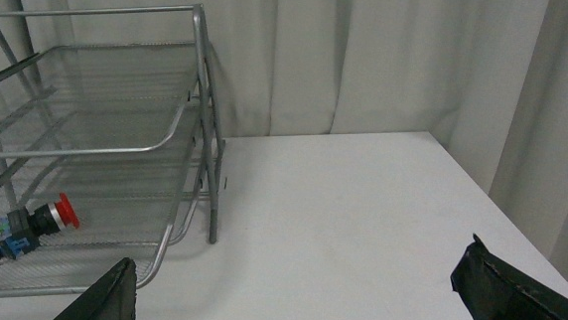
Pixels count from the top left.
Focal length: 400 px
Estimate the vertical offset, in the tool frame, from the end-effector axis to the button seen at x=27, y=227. Down by 15.6 cm.
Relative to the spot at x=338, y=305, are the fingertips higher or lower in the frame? Higher.
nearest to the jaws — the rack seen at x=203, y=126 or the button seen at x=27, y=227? The button.
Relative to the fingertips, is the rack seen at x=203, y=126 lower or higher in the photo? Higher.
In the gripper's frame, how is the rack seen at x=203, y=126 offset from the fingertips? Left by 6.9 cm, down by 13.1 cm and forward by 38.1 cm.
